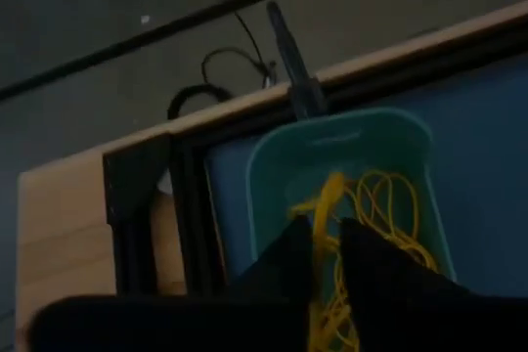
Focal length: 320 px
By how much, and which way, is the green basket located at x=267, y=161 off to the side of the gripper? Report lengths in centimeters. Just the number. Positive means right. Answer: -3.1
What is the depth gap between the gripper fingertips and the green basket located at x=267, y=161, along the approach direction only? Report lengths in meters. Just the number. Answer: 0.101
